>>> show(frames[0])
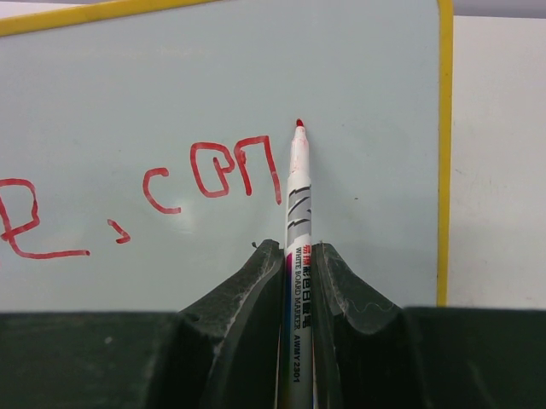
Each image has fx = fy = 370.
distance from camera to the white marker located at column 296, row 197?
139 mm
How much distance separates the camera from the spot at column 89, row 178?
180 mm
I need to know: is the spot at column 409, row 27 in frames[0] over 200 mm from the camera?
no
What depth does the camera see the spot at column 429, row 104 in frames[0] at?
170 mm
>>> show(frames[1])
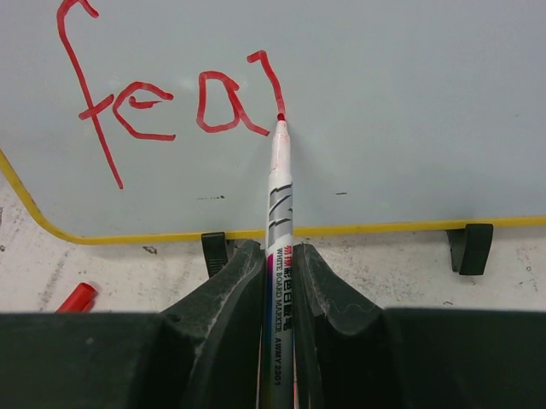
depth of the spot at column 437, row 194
186 mm
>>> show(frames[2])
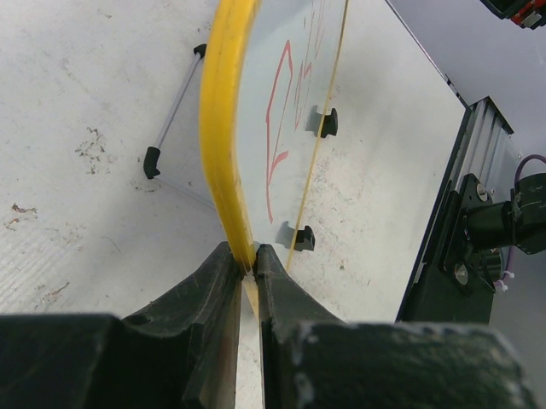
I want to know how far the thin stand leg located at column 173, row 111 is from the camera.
323 mm
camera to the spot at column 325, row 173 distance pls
416 mm
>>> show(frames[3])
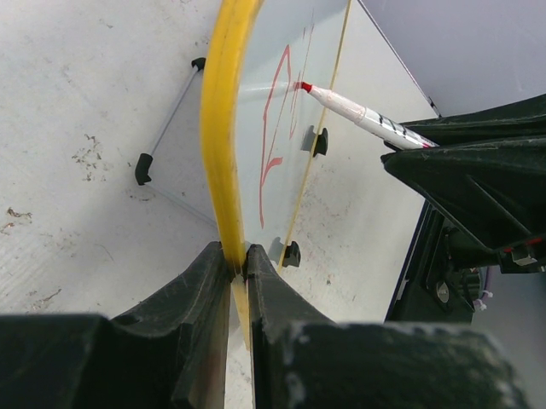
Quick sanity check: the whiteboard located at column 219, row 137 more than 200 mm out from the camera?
no
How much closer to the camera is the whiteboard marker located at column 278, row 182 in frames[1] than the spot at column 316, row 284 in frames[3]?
243 mm
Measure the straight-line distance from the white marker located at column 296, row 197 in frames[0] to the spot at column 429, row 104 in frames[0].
85 mm
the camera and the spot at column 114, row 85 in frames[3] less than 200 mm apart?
no
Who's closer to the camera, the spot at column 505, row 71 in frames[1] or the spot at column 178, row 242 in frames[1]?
the spot at column 505, row 71 in frames[1]
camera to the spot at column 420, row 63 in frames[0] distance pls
163 mm
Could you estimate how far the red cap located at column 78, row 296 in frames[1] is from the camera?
236 mm
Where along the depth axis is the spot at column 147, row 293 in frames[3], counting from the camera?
275 mm
